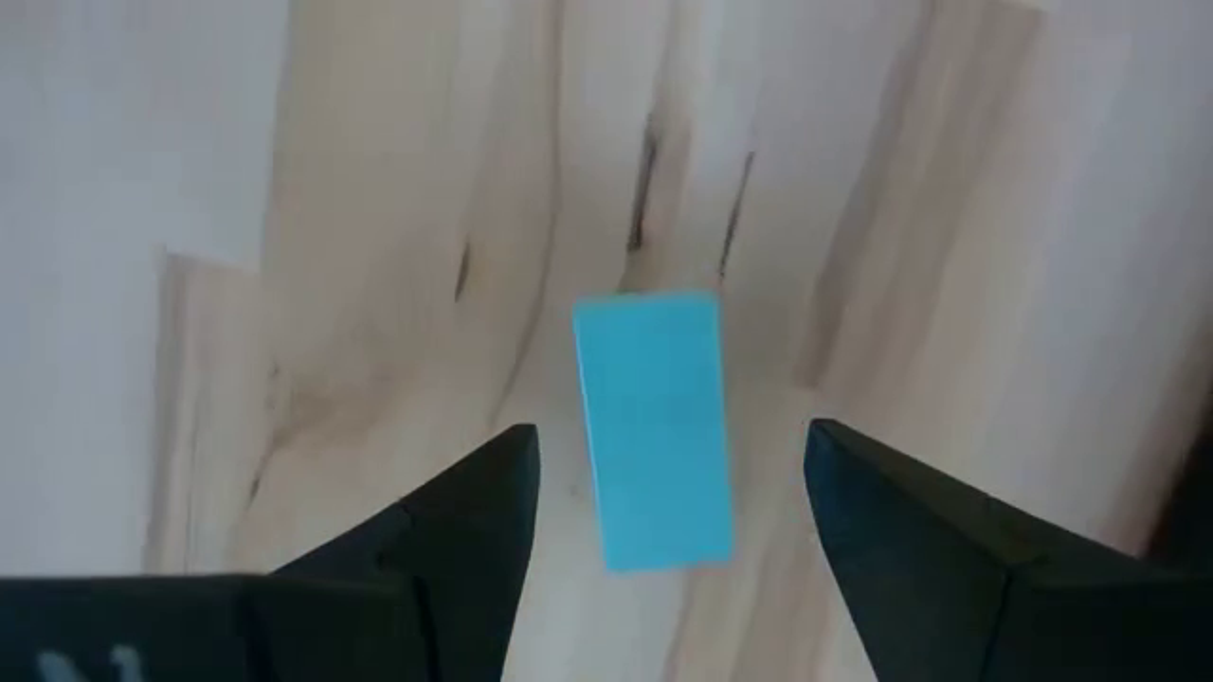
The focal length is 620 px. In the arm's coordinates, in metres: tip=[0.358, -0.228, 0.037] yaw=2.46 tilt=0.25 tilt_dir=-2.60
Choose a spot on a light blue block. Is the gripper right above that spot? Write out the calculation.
Light blue block: pixel (656, 427)
Going straight down, the gripper lands at: (650, 413)
Offset right in the picture ≈ 0.001 m
Offset up in the picture ≈ -0.003 m
Picture right, in the arm's axes = (cos(yaw), sin(yaw)) = (cos(2.46), sin(2.46)) = (-0.777, 0.630)
Picture up, in the arm's axes = (-sin(yaw), cos(yaw)) = (-0.630, -0.777)
Move = offset right × picture right + offset up × picture up = 0.001 × (-0.777, 0.630) + (-0.003) × (-0.630, -0.777) = (0.001, 0.003) m
New position = tip + move = (0.358, -0.228) + (0.001, 0.003) = (0.359, -0.225) m
Distance to move = √(0.001² + 0.003²) = 0.003 m
Lined up (within 0.02 m)? 0.003 < 0.02, so yes
